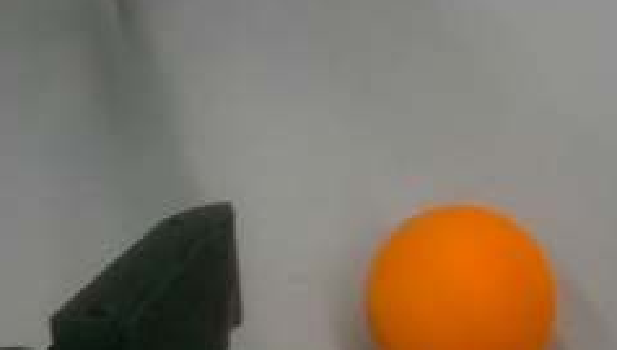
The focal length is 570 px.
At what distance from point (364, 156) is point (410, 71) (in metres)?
0.039

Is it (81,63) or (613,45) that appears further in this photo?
(81,63)

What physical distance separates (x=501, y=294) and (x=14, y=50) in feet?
0.667

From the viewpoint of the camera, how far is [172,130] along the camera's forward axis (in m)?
0.192

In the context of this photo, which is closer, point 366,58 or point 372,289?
point 372,289

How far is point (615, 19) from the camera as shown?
191 mm

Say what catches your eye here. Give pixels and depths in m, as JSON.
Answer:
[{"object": "orange ball", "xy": [462, 302], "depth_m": 0.102}]

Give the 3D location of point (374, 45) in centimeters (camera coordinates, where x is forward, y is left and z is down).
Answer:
(20.1, -2.4, -4.6)

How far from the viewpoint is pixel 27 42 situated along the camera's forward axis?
23.1 centimetres

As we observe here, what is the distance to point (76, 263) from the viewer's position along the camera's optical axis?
0.167 metres

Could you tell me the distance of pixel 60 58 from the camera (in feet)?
0.730

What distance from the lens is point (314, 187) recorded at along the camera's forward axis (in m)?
0.169

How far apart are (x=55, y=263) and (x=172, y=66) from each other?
79 mm

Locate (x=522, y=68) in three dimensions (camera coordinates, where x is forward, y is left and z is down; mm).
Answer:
(184, -72, -36)

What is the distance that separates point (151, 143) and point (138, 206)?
24 millimetres

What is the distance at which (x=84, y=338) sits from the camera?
0.184 feet

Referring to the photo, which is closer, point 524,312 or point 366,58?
point 524,312

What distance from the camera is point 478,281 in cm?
10.2
